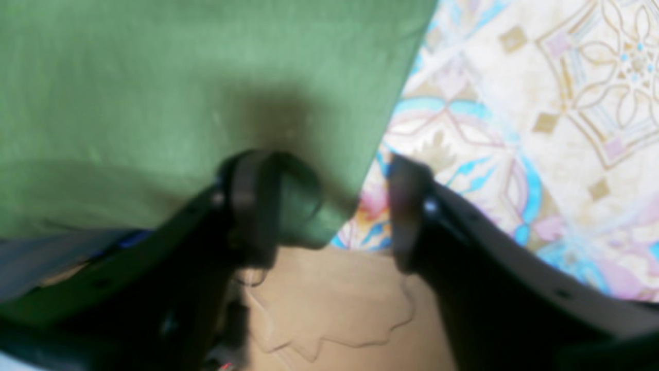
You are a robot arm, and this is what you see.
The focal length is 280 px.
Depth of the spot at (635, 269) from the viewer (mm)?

It's 118 millimeters away.

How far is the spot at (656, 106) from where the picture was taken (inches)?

Its depth is about 4.1 inches.

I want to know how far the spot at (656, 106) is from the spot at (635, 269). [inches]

Just about 2.7 inches.

